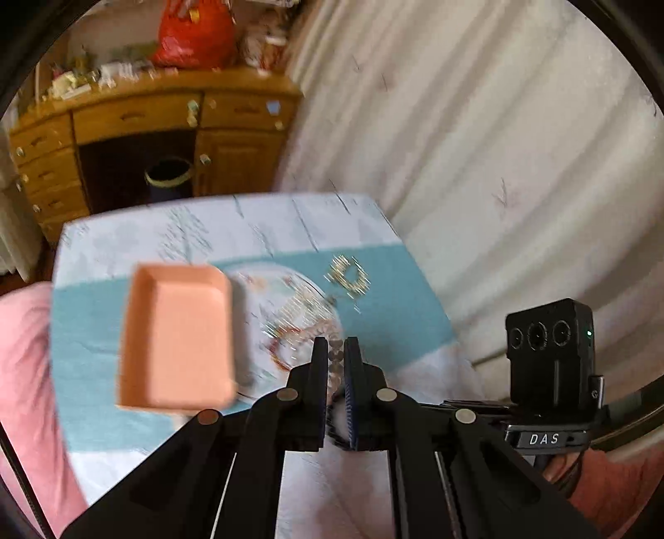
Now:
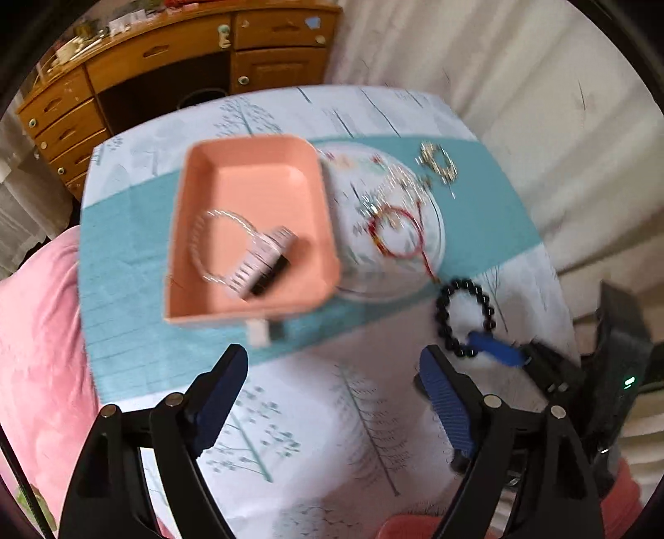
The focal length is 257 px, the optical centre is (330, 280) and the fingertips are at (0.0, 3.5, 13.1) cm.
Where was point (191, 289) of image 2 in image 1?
[134, 384]
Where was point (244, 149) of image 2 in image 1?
[175, 272]
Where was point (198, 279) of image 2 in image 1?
[140, 376]
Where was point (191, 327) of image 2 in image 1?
[135, 410]
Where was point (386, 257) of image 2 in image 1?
[282, 371]
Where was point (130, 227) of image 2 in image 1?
[91, 317]
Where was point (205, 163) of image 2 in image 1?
[147, 278]
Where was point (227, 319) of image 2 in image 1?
[156, 411]
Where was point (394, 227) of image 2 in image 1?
[292, 346]
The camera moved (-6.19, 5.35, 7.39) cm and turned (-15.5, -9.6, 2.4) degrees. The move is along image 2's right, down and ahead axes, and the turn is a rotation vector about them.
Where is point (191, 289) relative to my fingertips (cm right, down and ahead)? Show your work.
Match in image 1: (134, 384)
Lens distortion: too large to triangulate
Depth by eye ≈ 19.5 cm
Right of the camera ≈ -11.8 cm
Down from the camera ≈ 0.8 cm
From the fingertips = (right, down, depth) − fingertips = (-11.8, 0.8, 19.5) − (0.0, 3.5, 13.1) = (-11.8, -2.7, 6.4) cm
Would closing now pinch that exact spot? no
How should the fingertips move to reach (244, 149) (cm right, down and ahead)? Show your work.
Match in image 1: (175, 272)
Lens distortion: too large to triangulate
Depth by eye ≈ 23.2 cm
Right of the camera ≈ -9.0 cm
Down from the camera ≈ -13.7 cm
From the fingertips = (right, down, depth) − fingertips = (-9.0, -13.7, 23.2) − (0.0, 3.5, 13.1) = (-9.0, -17.2, 10.1) cm
Would closing now pinch that exact spot? no
